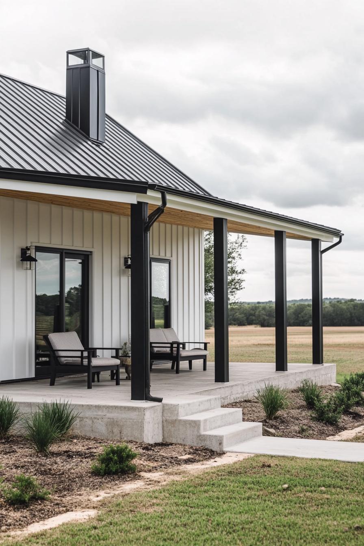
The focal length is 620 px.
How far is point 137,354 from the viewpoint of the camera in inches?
292

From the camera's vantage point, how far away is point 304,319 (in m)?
46.2

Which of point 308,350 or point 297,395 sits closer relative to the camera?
point 297,395

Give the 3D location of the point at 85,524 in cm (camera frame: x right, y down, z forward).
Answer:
(-64, 168, 416)

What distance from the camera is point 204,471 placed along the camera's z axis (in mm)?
5660

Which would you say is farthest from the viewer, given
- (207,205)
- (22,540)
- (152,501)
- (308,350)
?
(308,350)

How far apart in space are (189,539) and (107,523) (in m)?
0.63

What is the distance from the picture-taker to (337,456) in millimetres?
6152

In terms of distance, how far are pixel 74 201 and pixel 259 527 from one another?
655 centimetres

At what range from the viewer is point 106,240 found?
11344 mm

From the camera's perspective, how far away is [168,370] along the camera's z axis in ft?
38.4

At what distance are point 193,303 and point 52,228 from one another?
4.46 meters

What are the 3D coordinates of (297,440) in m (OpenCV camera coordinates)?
(1.30, 1.89, 7.00)

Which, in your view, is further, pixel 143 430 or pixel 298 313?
pixel 298 313

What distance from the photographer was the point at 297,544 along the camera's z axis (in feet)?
12.4

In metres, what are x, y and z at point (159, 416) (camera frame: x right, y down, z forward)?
(-0.26, 1.62, 7.05)

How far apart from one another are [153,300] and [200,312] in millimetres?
1791

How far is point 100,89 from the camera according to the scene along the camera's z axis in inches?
507

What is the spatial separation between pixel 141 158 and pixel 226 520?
10.0 m

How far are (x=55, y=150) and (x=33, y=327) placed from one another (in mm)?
2938

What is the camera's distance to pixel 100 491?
503cm

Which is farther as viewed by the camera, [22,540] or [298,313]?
[298,313]

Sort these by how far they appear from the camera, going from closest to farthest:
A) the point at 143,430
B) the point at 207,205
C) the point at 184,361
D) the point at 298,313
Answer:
the point at 143,430 < the point at 207,205 < the point at 184,361 < the point at 298,313
